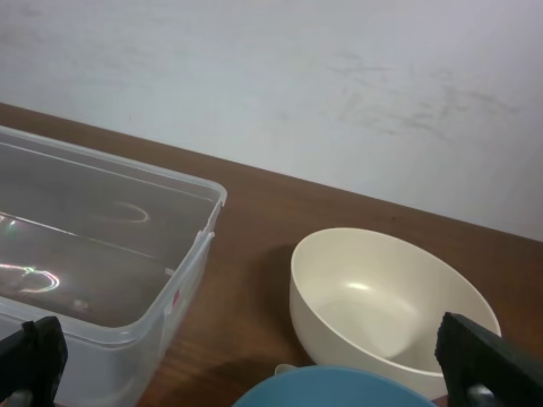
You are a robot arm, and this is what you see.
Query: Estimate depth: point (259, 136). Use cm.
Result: 61.4 cm
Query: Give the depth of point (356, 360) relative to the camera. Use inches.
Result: 9.8 in
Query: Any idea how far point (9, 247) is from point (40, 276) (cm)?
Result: 5.7 cm
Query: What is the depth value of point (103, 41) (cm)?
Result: 58.3 cm
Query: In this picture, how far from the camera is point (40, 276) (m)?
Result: 0.317 m
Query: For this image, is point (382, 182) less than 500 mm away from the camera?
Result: no
